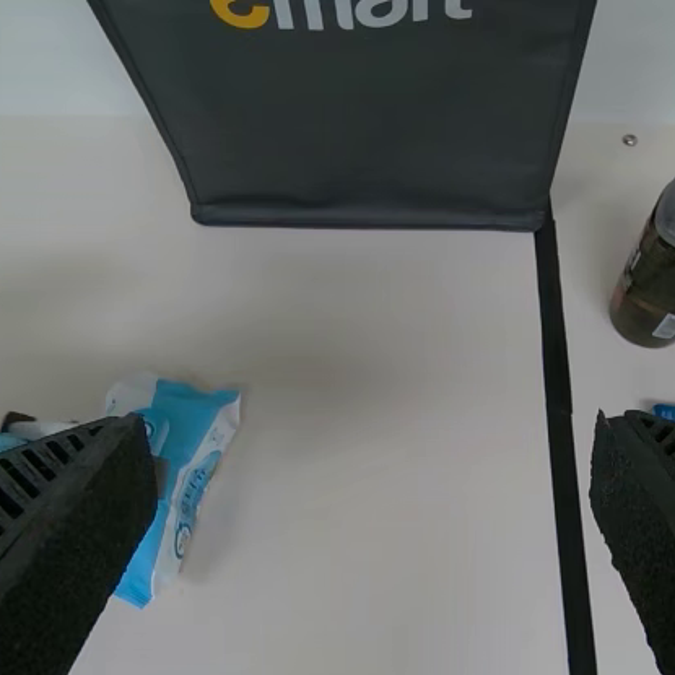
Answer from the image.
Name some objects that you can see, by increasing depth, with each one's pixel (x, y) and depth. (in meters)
1. blue and white packet: [189, 430]; 0.413 m
2. black emart bag: [301, 113]; 0.440 m

